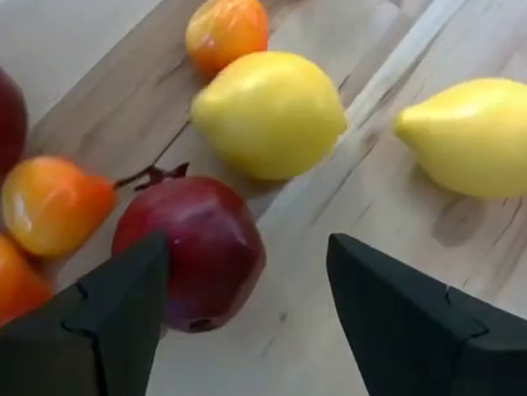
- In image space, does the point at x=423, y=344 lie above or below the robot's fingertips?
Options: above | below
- below
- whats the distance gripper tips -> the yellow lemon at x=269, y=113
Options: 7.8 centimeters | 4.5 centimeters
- 4.5 centimeters
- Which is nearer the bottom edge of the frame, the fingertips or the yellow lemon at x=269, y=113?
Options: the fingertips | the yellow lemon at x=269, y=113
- the fingertips
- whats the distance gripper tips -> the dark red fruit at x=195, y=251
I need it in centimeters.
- 1.4 centimeters
